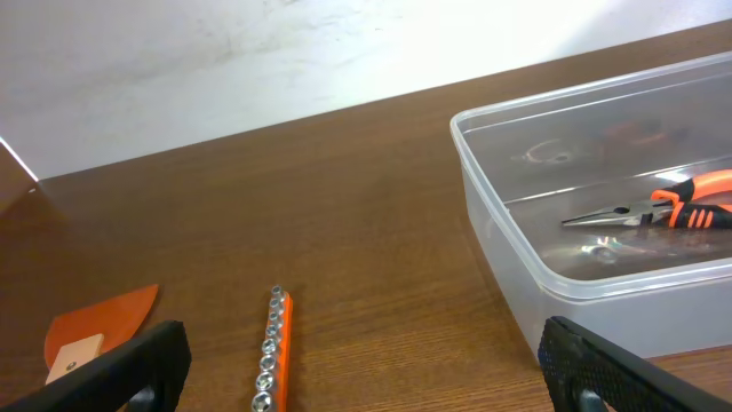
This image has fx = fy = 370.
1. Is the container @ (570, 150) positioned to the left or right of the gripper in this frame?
Right.
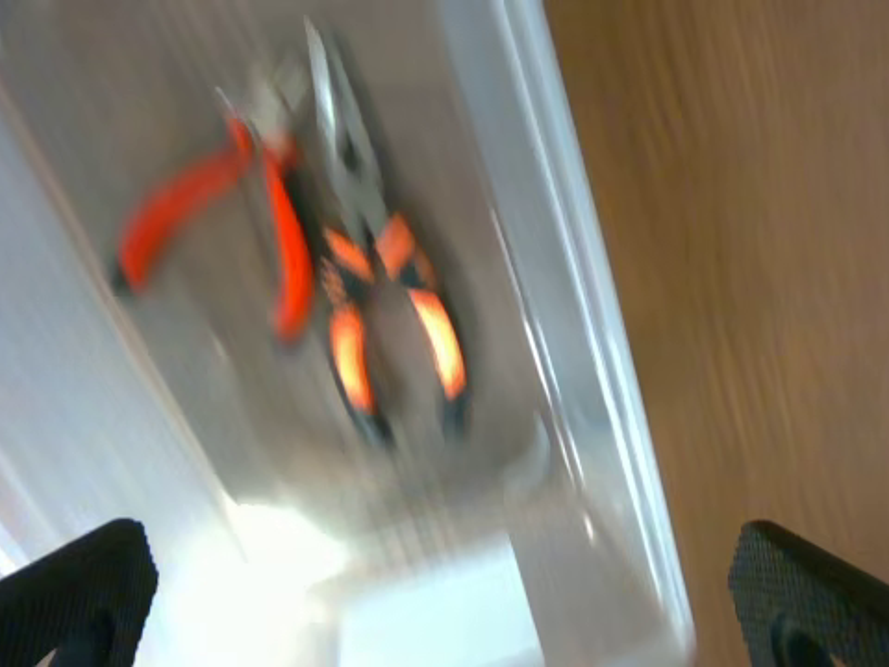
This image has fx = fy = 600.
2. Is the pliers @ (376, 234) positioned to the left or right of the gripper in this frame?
Left.
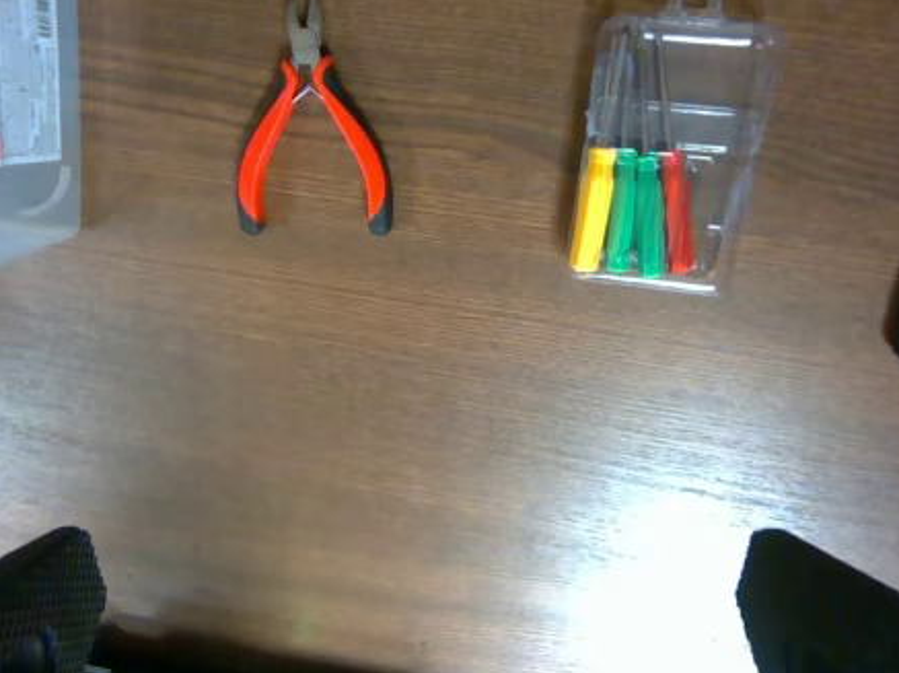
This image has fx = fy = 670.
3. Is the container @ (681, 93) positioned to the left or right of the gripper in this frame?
Right.
